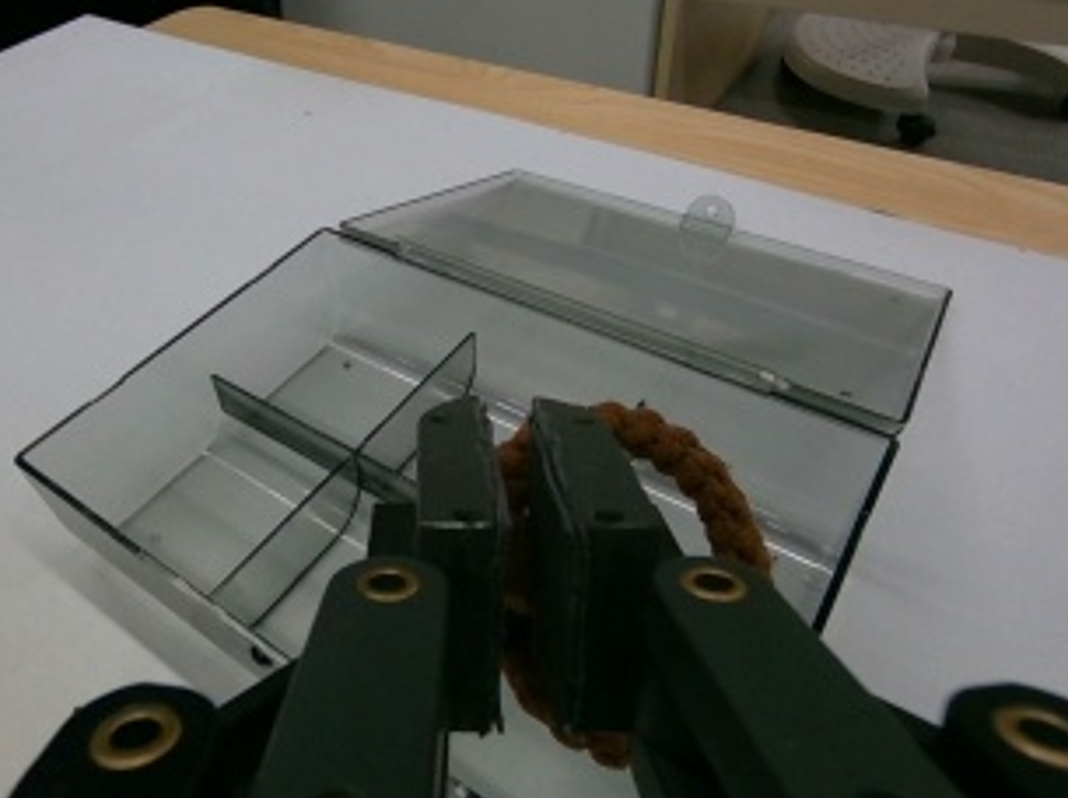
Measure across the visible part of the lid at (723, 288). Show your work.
Physical size ~ 19.5 cm
Opposite edges: (451, 189), (921, 360)
Size in pixels = sqrt((921 - 451)**2 + (360 - 189)**2) = 500 px
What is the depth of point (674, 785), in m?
0.069
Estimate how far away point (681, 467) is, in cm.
9.4
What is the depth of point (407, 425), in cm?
22.7
